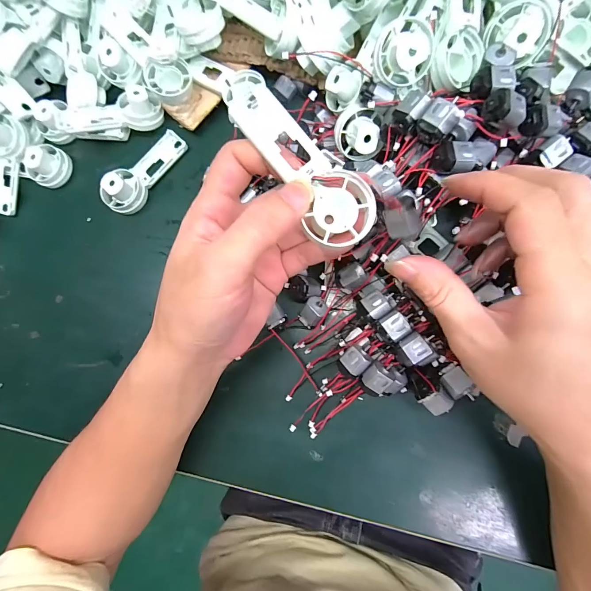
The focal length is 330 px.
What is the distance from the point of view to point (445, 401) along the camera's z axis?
23.3cm

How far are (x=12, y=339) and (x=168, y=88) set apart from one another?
283 millimetres

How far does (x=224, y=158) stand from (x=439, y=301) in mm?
135

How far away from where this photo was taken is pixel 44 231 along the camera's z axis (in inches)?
13.23

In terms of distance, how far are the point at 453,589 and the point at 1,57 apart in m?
0.698

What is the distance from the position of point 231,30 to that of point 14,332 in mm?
357

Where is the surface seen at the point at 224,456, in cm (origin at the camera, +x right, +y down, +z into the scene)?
(-6.0, 13.4, 27.3)

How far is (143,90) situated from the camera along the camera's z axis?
307 millimetres

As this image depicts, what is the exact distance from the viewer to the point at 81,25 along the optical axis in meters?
0.318

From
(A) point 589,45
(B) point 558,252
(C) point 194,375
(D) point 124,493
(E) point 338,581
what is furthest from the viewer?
(E) point 338,581

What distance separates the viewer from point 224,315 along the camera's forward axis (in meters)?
0.158

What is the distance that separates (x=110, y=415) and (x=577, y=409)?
25.2cm

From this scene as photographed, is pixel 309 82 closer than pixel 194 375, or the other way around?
pixel 194 375

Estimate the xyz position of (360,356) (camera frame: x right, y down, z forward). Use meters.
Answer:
(0.048, 0.044, 0.239)

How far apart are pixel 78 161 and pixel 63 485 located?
0.298 m

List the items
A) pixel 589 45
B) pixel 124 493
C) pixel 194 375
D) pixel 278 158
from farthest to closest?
pixel 589 45 → pixel 124 493 → pixel 194 375 → pixel 278 158

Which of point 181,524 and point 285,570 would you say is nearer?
point 285,570

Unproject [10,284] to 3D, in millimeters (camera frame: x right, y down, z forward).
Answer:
(-288, -11, 331)

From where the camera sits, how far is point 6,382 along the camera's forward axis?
1.041 ft

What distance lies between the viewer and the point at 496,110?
0.659 ft

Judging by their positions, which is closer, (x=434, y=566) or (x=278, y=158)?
(x=278, y=158)

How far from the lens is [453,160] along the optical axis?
20.9 centimetres

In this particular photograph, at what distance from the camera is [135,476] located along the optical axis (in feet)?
0.704
